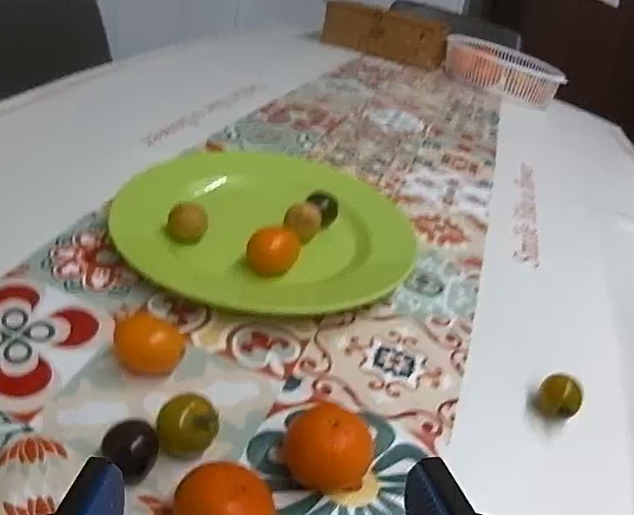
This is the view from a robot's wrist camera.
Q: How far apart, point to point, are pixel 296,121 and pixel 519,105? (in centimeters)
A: 56.3 centimeters
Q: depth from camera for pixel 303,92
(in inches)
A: 29.1 inches
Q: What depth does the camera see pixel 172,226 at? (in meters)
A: 0.347 meters
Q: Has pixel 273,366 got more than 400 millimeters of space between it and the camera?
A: nope
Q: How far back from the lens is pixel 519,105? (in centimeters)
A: 96.8 centimeters
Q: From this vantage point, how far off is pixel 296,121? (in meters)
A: 0.619 meters
